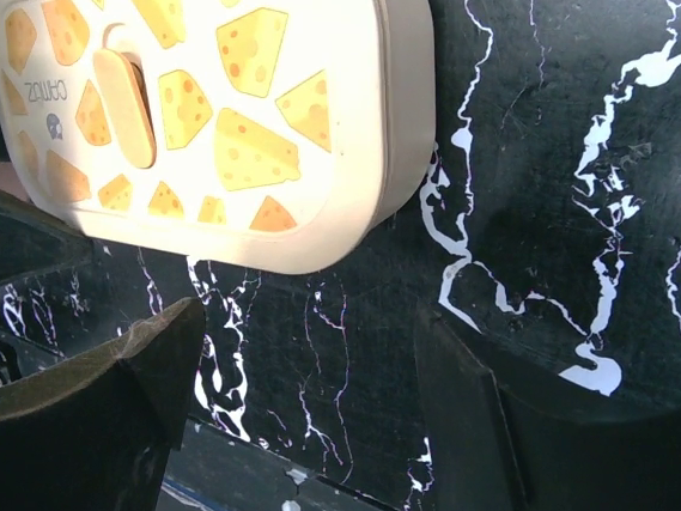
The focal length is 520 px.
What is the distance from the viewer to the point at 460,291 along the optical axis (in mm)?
191

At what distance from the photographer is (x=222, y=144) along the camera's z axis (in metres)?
0.161

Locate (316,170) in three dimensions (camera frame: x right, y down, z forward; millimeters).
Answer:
(-7, -24, 147)

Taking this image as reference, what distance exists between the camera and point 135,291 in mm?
297

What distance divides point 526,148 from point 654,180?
0.120 feet

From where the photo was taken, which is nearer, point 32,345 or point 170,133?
point 170,133

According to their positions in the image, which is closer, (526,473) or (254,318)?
(526,473)

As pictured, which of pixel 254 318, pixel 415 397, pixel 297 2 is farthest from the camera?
pixel 254 318

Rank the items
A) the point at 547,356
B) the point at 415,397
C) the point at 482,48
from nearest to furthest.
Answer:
the point at 482,48 → the point at 547,356 → the point at 415,397

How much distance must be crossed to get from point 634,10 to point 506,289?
0.091m

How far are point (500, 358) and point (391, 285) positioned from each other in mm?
108

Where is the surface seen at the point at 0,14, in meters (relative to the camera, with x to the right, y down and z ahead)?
(-0.132, -0.094, 0.197)

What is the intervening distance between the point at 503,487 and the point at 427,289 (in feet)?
0.410

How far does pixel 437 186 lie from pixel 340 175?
0.169ft

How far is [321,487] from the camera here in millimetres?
273

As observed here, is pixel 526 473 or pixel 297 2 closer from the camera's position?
pixel 526 473

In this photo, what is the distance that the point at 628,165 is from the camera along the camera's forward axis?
0.492 ft

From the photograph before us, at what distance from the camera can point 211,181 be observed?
0.169 m

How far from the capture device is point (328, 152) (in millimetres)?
143

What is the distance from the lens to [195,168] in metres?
0.170

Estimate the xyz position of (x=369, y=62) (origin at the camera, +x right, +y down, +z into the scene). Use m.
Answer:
(0.007, -0.048, 0.129)

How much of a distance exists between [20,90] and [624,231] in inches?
9.00

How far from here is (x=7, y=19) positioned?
0.641 feet
